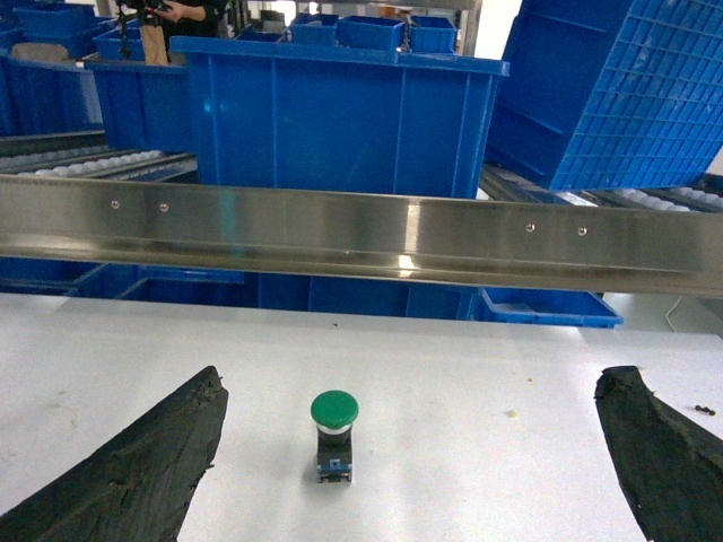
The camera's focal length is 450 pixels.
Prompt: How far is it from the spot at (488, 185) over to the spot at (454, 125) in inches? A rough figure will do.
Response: approx. 8in

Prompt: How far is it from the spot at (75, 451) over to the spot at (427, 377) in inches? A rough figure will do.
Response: approx. 14in

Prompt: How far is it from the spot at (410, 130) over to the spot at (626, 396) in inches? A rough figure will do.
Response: approx. 17in

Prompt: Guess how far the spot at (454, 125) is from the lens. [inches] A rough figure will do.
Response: approx. 19in

